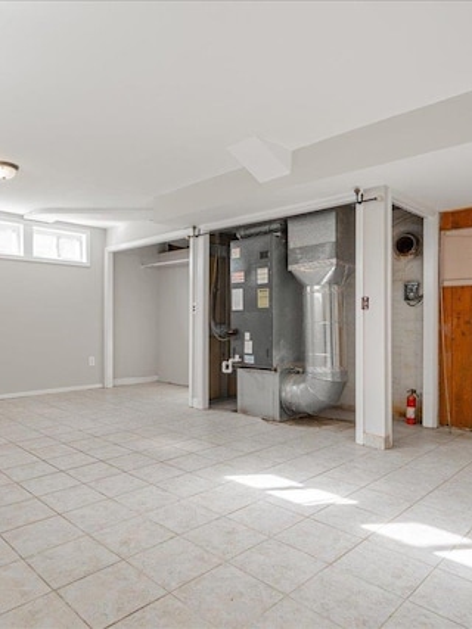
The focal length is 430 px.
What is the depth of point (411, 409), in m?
4.641
